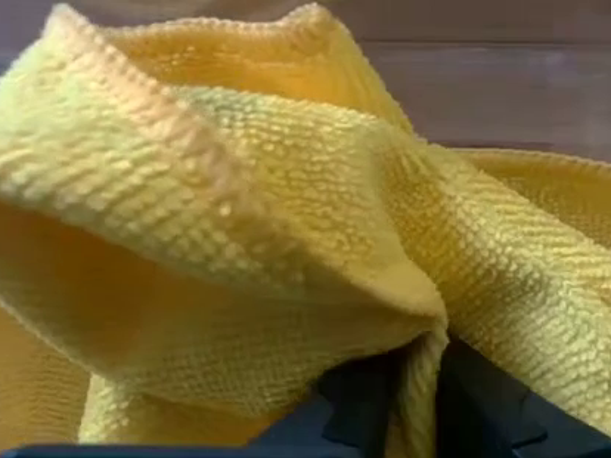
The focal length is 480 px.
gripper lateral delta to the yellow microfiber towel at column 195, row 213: 3.2 cm left.
